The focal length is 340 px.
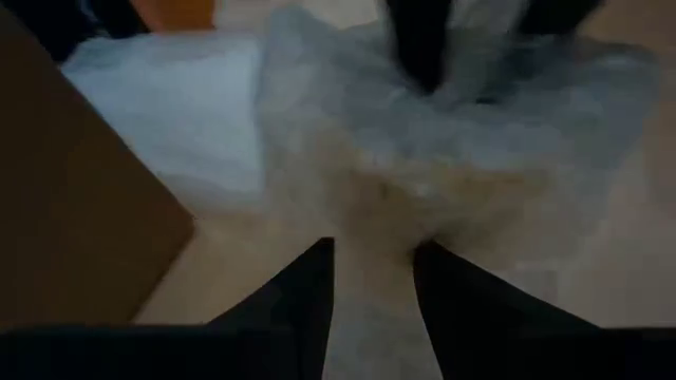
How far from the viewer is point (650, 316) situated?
159mm

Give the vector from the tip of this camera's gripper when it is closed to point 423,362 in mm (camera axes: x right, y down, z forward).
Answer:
(27, 58, 45)

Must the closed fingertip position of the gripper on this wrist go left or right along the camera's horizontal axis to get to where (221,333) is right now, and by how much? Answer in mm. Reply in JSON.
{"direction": "left", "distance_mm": 22}

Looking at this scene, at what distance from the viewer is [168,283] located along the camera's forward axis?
0.692 ft

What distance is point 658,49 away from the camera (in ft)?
0.879

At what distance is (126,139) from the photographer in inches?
11.17

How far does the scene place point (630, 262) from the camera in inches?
6.92

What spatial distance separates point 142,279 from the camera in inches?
7.77

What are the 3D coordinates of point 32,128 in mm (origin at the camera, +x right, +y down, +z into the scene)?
(-115, -24, 126)

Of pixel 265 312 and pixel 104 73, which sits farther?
pixel 104 73

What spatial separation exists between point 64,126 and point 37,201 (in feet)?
0.103

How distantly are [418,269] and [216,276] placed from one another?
5.97 inches

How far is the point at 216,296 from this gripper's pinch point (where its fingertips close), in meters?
0.131

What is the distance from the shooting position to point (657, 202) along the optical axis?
0.193 m

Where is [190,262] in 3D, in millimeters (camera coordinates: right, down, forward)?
(-96, 44, 218)

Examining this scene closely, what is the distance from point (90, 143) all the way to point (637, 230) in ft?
0.909

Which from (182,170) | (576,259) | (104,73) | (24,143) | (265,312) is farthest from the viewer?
(104,73)

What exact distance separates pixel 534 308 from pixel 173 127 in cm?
29.4

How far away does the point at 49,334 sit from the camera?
34mm

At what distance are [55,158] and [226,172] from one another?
11.7 centimetres

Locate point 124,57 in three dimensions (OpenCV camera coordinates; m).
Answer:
(-0.239, -0.150, 0.373)

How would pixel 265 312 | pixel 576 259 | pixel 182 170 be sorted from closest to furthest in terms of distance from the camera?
pixel 265 312 < pixel 576 259 < pixel 182 170

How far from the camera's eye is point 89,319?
172 mm

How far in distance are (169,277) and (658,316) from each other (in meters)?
0.262

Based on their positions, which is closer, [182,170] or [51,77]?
[51,77]

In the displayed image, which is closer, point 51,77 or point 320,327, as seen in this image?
point 320,327

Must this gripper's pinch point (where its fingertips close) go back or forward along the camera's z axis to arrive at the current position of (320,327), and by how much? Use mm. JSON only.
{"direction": "back", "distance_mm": 31}
